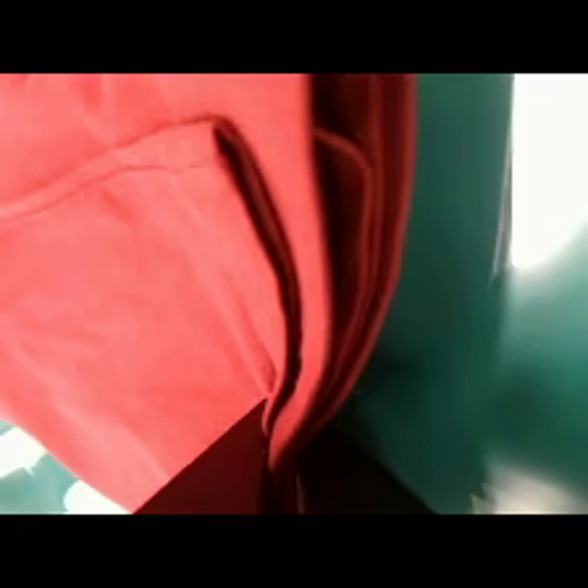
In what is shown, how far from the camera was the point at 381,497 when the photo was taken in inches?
4.34
